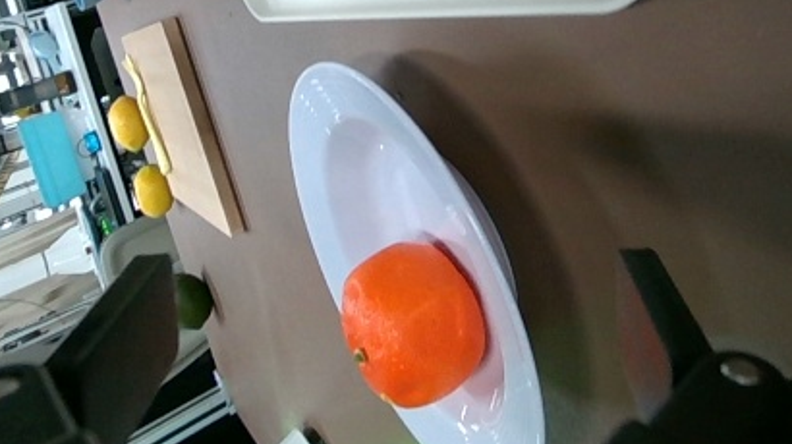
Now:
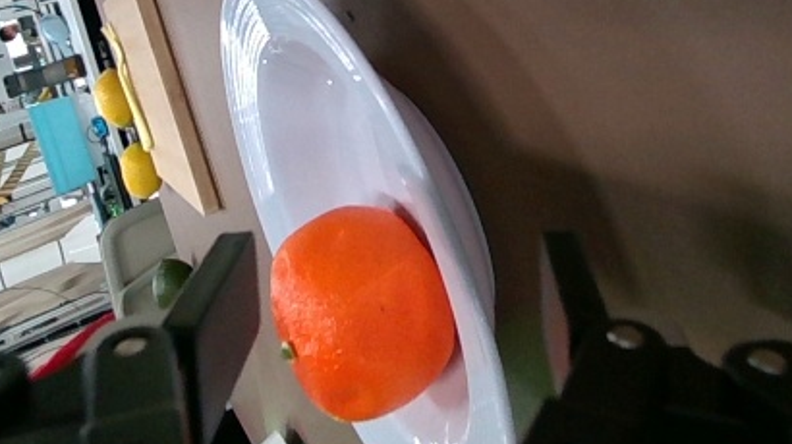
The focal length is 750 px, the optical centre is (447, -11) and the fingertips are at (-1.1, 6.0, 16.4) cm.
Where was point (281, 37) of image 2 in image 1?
[347, 117]
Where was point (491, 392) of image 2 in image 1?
[525, 381]
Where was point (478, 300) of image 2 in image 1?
[516, 314]
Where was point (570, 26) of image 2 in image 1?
[581, 133]
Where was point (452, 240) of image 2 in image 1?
[491, 271]
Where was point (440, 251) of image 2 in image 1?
[480, 278]
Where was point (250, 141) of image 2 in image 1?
[310, 189]
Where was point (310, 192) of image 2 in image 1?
[360, 229]
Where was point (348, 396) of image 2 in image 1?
[408, 389]
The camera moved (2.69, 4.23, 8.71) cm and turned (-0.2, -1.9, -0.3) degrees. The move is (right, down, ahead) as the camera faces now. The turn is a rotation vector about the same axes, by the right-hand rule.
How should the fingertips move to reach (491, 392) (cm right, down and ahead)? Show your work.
Same point in image 1: (525, 381)
Lens distortion: small
Without the rotation = (525, 381) rotated by (0.2, 1.9, 0.3) degrees = (548, 380)
Parallax in x = 548 − 491 = 57 px
Pixels from centre = 548 − 447 = 101 px
Depth = (focal length × move right − pixels from centre × move ahead) ÷ parallax = (750 × 2.69 − 101 × 8.71) ÷ 57 = (2017.5 − 879.71) ÷ 57 = 1137.79 ÷ 57 = 20.0 cm
Right of the camera ≈ 1.2 cm
Down from the camera ≈ 10.9 cm
Offset = (right, down, depth) − fingertips = (1.2, 10.9, 20.0) − (-1.1, 6.0, 16.4) = (2.3, 4.9, 3.6) cm
Is that point where the fingertips would close? no
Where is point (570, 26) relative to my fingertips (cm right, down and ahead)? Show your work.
Same point in image 1: (581, 133)
Lens distortion: small
Without the rotation = (581, 133) rotated by (0.2, 1.9, 0.3) degrees = (606, 132)
Parallax in y = 132 − 26 = 106 px
Pixels from centre = 132 − (-11) = 143 px
Depth = (focal length × move down − pixels from centre × move ahead) ÷ parallax = (750 × 4.23 − 143 × 8.71) ÷ 106 = (3172.5 − 1245.53) ÷ 106 = 1926.97 ÷ 106 = 18.2 cm
Right of the camera = (x − centre x) × depth ÷ focal length = (570 − 447) × 18.2 ÷ 750 = 3.0 cm
Down from the camera = (y − centre y) × depth ÷ focal length = (26 − (-11)) × 18.2 ÷ 750 = 0.9 cm
Offset = (right, down, depth) − fingertips = (3.0, 0.9, 18.2) − (-1.1, 6.0, 16.4) = (4.1, -5.1, 1.8) cm
Is that point where the fingertips would close? no
